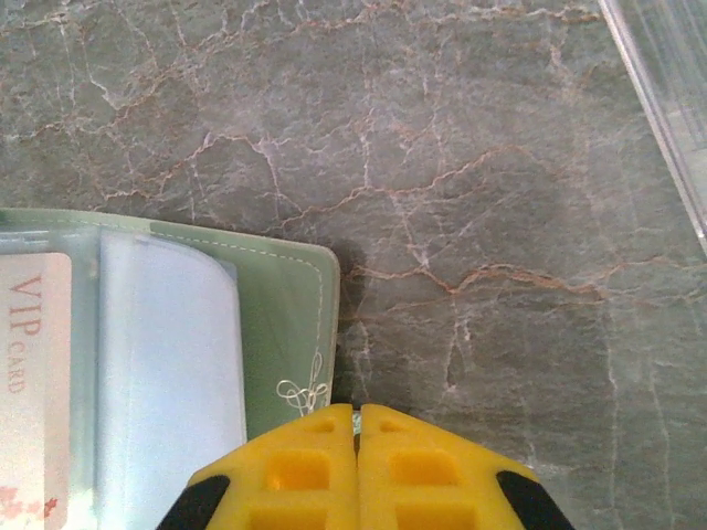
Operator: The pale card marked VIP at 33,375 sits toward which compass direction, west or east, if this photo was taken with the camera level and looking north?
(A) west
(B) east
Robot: A
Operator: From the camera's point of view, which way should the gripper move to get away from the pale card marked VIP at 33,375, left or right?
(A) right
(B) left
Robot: A
